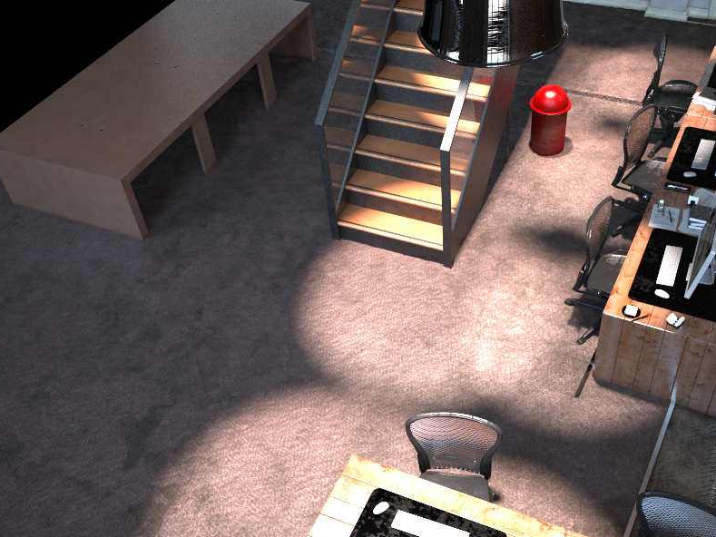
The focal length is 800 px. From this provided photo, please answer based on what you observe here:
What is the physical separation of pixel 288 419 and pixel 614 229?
3.46 m

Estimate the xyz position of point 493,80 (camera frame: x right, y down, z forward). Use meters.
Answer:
(1.20, -1.66, 7.10)

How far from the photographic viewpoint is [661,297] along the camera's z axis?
5715mm

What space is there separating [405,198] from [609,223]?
6.20 feet

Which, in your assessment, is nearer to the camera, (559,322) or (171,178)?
(559,322)

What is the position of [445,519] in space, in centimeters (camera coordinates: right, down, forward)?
(51, 146, 463)

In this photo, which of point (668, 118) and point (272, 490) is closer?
point (272, 490)

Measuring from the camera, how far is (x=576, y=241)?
7307 mm

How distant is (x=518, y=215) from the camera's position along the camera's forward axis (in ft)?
25.1

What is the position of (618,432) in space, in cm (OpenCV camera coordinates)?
(191, 120, 578)

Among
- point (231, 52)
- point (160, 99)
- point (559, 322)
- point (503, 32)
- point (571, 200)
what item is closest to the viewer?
point (503, 32)

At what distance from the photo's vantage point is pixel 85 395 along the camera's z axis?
6.55 m

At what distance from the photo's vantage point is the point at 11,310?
7356mm

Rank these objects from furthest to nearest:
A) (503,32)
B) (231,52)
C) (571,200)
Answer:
(231,52), (571,200), (503,32)

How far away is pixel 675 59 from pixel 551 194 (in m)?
3.02

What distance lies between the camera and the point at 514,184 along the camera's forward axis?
8.00 m

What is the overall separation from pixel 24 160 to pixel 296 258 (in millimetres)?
2787

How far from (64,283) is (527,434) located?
4.43m

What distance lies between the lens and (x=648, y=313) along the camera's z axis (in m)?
5.63

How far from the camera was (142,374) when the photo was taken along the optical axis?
666 cm

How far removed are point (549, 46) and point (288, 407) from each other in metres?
4.44

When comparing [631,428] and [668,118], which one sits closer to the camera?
[631,428]

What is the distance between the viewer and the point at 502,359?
21.0 ft
